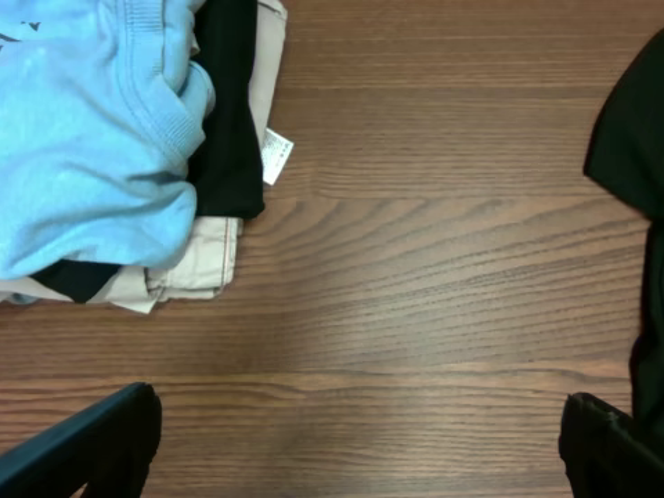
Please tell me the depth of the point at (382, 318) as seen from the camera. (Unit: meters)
0.314 m
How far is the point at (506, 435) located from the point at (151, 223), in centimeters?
26.1 cm
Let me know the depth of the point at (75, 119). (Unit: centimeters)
20.7 cm
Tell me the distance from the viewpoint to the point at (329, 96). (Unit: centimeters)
34.7 cm
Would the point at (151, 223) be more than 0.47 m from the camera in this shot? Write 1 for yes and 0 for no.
0
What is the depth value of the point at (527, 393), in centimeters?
30.2 cm
